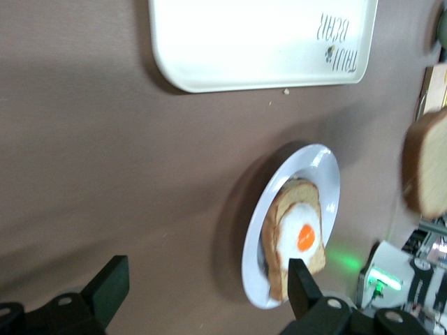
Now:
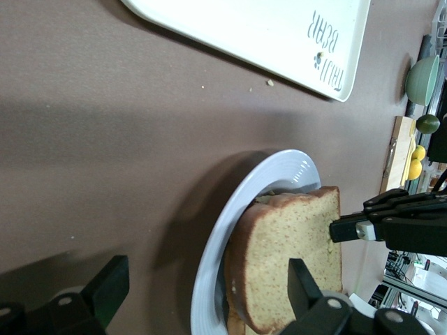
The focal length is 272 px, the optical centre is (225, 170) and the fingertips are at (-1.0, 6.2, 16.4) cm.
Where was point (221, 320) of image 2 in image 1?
[263, 273]
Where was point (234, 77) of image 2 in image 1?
[255, 99]
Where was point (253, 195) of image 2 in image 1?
[279, 186]
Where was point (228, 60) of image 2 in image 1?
[246, 90]
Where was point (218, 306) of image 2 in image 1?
[261, 263]
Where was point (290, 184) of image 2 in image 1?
[311, 170]
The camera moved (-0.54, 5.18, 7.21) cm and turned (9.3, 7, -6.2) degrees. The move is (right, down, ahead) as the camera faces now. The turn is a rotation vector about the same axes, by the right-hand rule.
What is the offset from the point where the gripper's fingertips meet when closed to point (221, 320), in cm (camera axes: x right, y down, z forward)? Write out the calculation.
Same point in image 1: (263, 273)
Lens distortion: small
With the camera's turn undone = (263, 273) rotated by (-9.3, -7, 6.2) degrees = (217, 328)
Shift in y = 328 - 320 = 8 px, too small to triangulate
Depth ≈ 23.5 cm
Right of the camera ≈ -0.4 cm
Down from the camera ≈ 13.1 cm
From the fingertips = (right, down, depth) - fingertips = (-0.4, 13.1, 23.5) - (-1.0, 6.2, 16.4) = (0.6, 6.9, 7.1) cm
Between the fingers? no
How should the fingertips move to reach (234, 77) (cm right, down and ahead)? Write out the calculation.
Same point in image 1: (255, 99)
Lens distortion: small
With the camera's turn undone = (255, 99) rotated by (-9.3, -7, 6.2) degrees = (226, 147)
Shift in y = 147 - 77 = 70 px
Pixels from centre = 147 - 170 = -23 px
Depth = (focal length × move down - pixels from centre × move ahead) / shift = (272 × 5.18 - (-23) × 7.21) / 70 = (1408.96 - (-165.83)) / 70 = 1574.79 / 70 = 22.5 cm
Right of the camera = (x - centre x) × depth / focal length = (234 - 225) × 22.5 / 272 = 0.7 cm
Down from the camera = (y - centre y) × depth / focal length = (77 - 170) × 22.5 / 272 = -7.7 cm
From the fingertips = (right, down, depth) - fingertips = (0.7, -7.7, 22.5) - (-1.0, 6.2, 16.4) = (1.7, -13.9, 6.1) cm
Between the fingers? no
